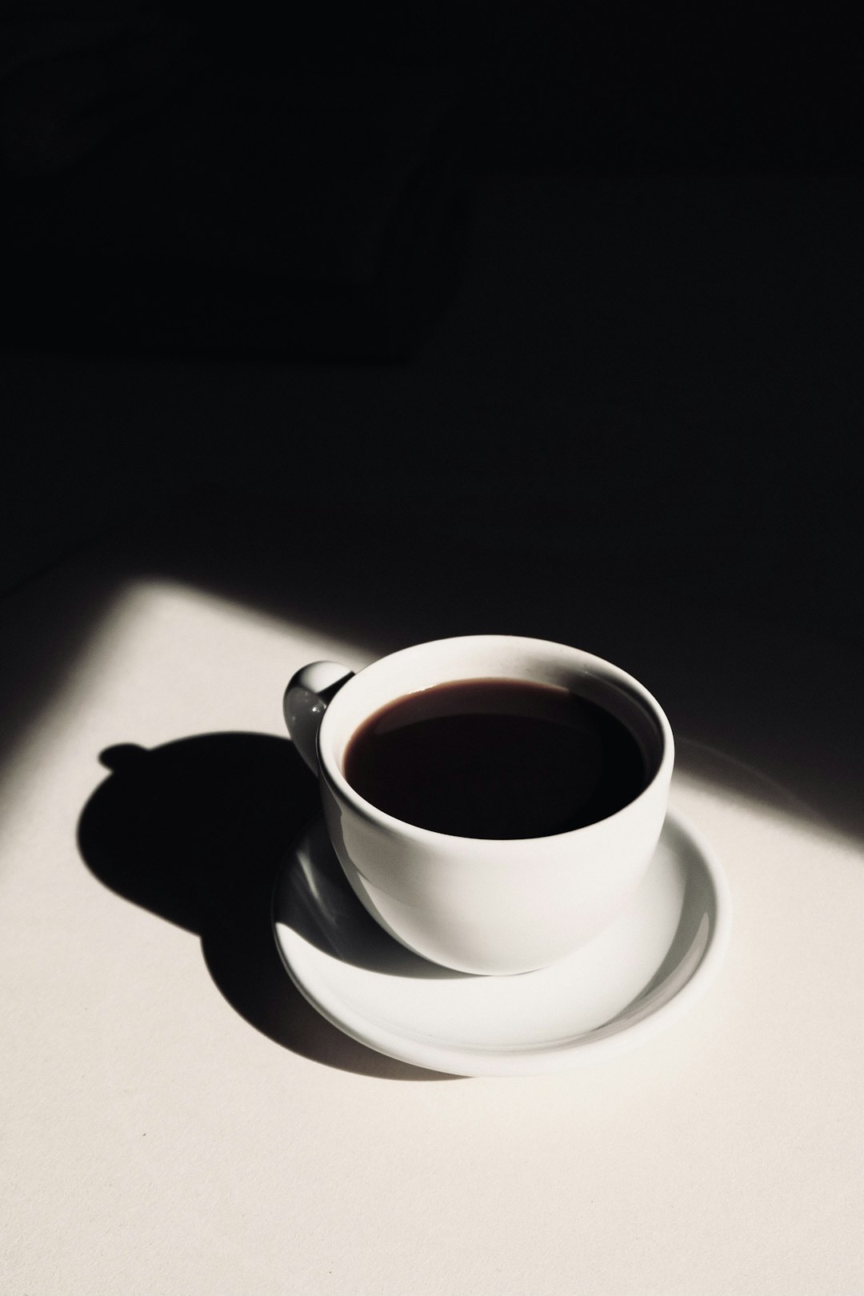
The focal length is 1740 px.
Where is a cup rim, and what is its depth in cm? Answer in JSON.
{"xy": [483, 842], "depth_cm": 50.0}
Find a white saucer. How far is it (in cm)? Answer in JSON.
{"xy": [506, 1007], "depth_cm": 54.1}
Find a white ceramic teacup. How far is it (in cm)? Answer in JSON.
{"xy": [478, 873], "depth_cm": 50.4}
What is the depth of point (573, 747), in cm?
56.2
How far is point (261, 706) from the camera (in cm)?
69.9
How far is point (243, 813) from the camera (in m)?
0.64
